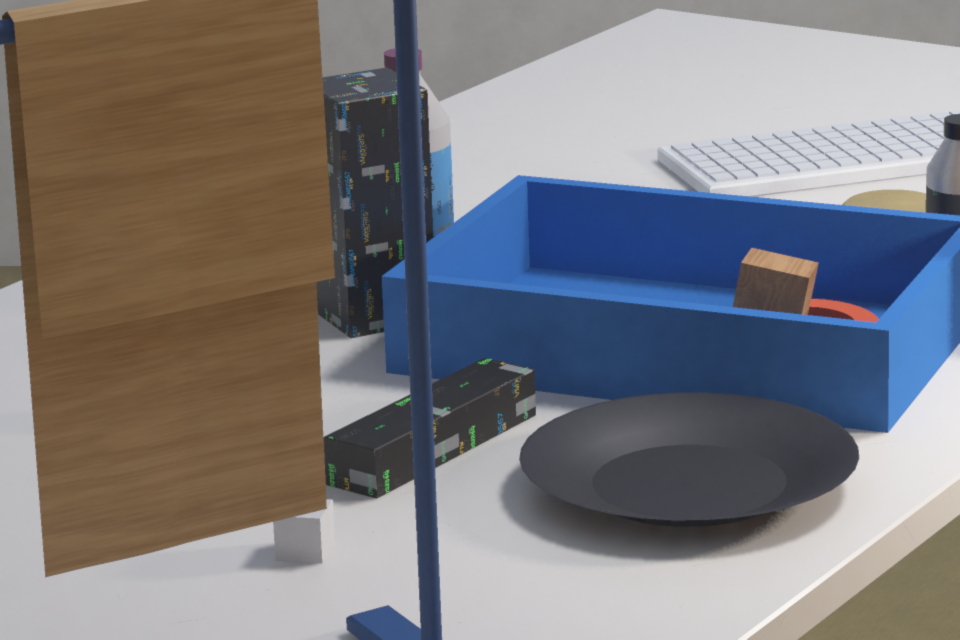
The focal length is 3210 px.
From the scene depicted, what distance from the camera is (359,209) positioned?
239.3 cm

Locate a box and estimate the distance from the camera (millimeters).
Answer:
[458, 421], 2184 millimeters

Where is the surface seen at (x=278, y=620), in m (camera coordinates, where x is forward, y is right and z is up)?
(1.952, -0.123, -0.183)

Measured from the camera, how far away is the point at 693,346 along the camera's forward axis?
2.24m

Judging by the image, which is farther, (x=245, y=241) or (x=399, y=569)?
(x=399, y=569)

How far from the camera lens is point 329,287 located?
8.012 feet

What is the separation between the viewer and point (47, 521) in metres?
1.73

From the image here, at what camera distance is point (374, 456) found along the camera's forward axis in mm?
2115

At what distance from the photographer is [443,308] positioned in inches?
91.08

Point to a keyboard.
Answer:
[809, 156]

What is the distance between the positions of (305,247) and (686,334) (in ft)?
1.85

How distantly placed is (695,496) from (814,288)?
406 mm

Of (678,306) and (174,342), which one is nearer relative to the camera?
(174,342)

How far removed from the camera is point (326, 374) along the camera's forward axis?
2352 millimetres

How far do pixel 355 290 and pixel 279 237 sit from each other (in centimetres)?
68.6

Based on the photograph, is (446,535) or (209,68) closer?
(209,68)

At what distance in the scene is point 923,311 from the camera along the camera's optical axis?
7.419 ft

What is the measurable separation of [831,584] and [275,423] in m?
0.41

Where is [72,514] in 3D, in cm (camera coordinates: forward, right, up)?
(173.9, -22.1, -10.5)
